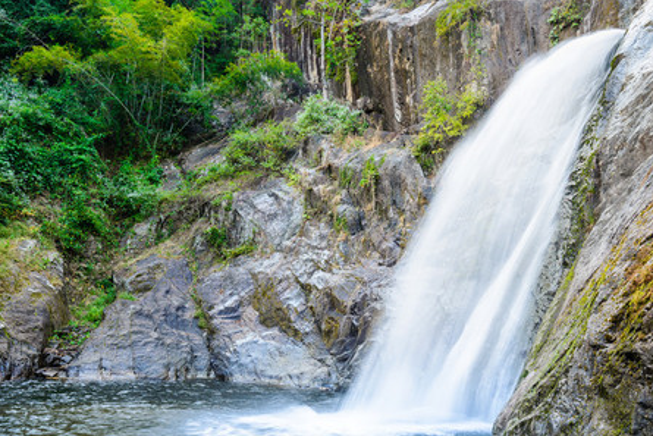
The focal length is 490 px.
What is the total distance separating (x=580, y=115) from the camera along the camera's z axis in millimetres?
9180

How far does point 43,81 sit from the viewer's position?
19760 mm

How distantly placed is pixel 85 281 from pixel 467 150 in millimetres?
11448

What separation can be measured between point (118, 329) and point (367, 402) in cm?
709

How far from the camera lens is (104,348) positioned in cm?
1187

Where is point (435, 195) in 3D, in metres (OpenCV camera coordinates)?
(2.75, -0.53, 12.31)

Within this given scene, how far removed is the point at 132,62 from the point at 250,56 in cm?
468

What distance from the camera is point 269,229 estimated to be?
1447 cm

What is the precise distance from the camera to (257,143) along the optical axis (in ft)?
57.8

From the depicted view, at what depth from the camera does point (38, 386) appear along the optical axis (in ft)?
32.0

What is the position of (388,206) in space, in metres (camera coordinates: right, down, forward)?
(1.65, -0.29, 13.02)

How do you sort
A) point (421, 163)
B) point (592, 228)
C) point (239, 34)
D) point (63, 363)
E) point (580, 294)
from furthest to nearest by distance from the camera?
point (239, 34), point (421, 163), point (63, 363), point (592, 228), point (580, 294)

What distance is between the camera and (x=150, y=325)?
12.6 meters

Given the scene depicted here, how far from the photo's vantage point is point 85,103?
65.4 feet

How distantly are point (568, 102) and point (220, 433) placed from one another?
352 inches

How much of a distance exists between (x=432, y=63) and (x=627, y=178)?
1017 centimetres

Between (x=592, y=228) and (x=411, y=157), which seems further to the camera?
(x=411, y=157)

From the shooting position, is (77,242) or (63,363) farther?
(77,242)

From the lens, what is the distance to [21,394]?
8880mm

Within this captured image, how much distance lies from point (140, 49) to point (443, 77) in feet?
36.4

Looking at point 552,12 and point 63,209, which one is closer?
point 552,12

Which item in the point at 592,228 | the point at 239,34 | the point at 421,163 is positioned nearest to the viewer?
the point at 592,228

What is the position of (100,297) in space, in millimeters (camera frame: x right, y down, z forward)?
(-6398, 2273, 13778)
